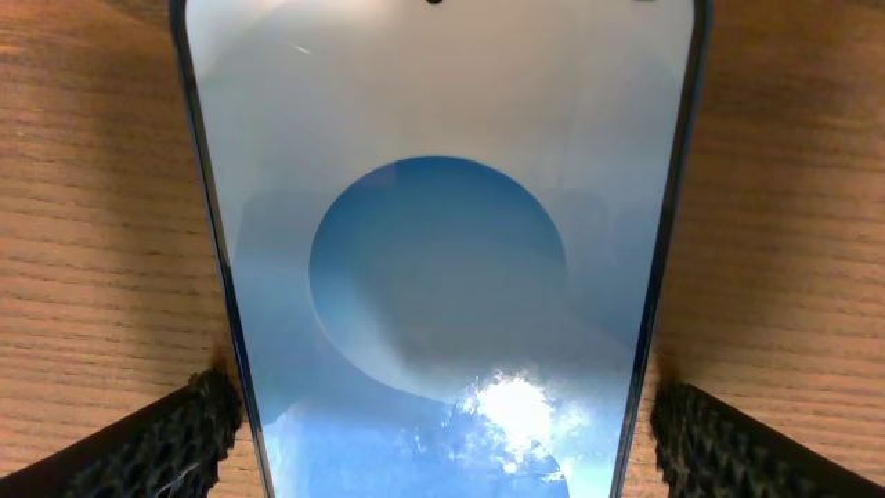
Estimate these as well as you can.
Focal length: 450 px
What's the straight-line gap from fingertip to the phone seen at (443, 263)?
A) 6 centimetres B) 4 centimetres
B)
